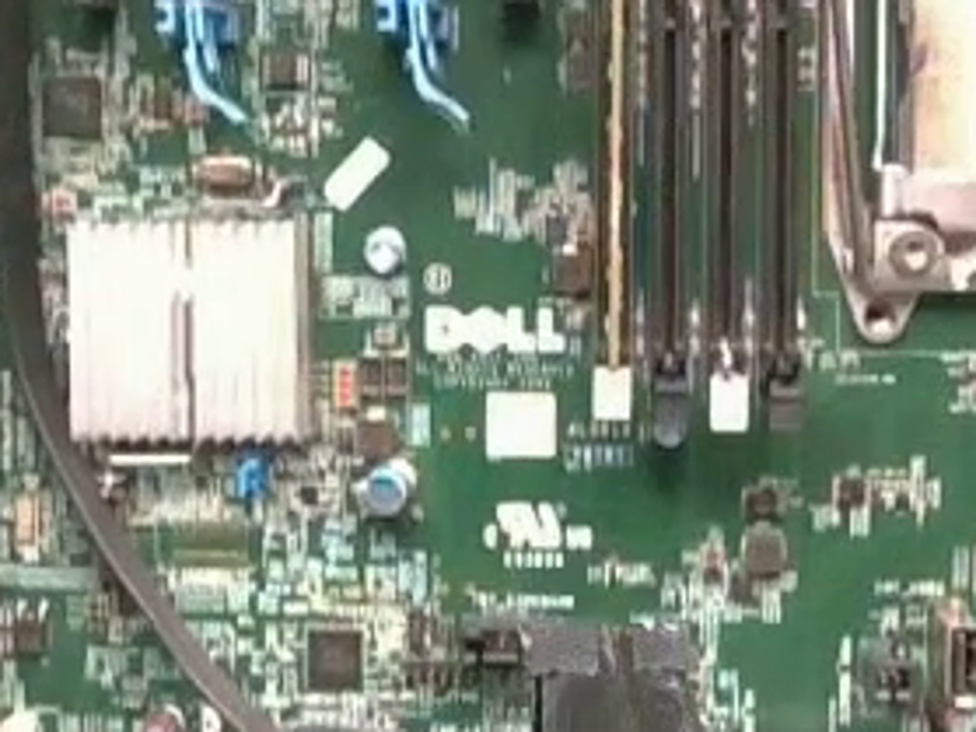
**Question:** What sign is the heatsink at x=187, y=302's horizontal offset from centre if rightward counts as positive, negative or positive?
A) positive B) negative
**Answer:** B

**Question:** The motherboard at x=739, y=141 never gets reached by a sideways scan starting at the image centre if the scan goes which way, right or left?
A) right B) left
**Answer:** B

